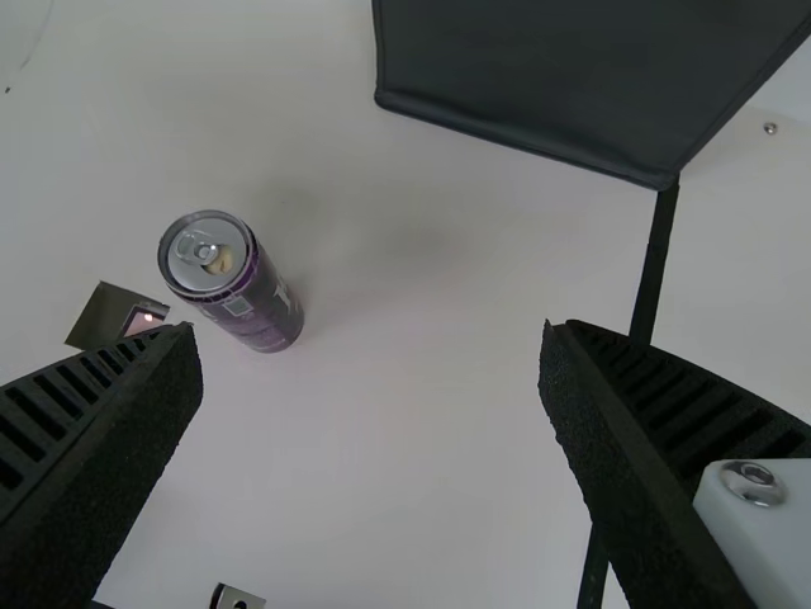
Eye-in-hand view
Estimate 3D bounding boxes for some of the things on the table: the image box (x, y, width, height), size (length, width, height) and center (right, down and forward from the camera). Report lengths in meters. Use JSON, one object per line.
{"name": "purple soda can", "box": [158, 211, 146, 142], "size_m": [0.060, 0.053, 0.152], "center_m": [-0.112, -0.005, 0.354]}

